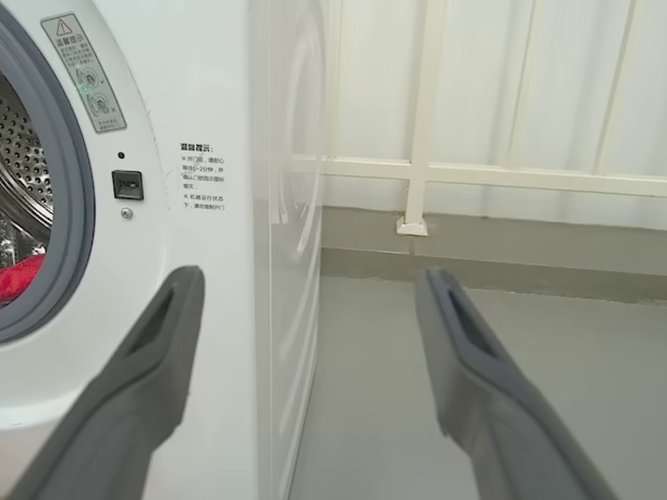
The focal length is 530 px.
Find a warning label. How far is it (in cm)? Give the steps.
Location: (203, 165)
Edge pixels: (203, 144), (203, 209)
Apparent size = 209 - 144 = 65 px
True size ≈ 4.4 cm
Distance = focal length * true size / apparent size = 530 * 4.4 / 65 = 35.9 cm
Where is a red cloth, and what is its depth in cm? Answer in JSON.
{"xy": [4, 284], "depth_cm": 47.7}
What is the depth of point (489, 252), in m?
1.112
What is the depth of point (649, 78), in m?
1.070
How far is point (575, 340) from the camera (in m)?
0.933
